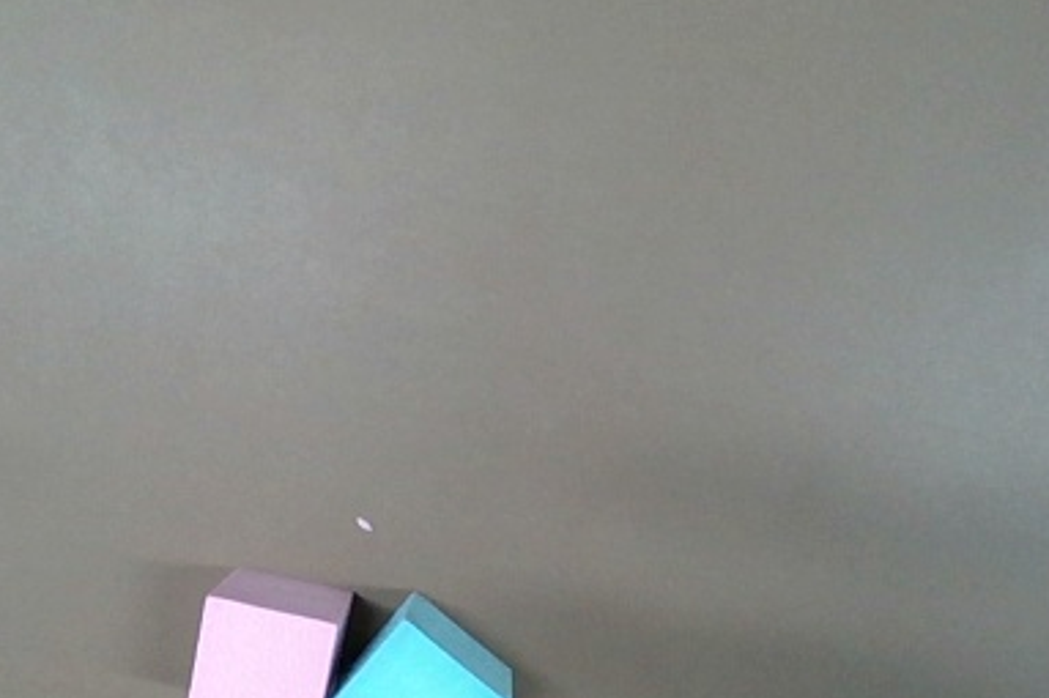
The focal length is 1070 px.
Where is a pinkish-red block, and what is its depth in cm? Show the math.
Location: (272, 628)
Edges: (198, 640), (329, 671)
Apparent size = sqrt((329 - 198)**2 + (671 - 640)**2) = 135 px
Real size ~ 6.0 cm
Distance from the camera = focal length * real size / apparent size = 1070 * 6.0 / 135 = 47.6 cm
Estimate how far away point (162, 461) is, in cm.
52.8
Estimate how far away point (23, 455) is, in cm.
53.4
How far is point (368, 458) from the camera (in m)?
0.519
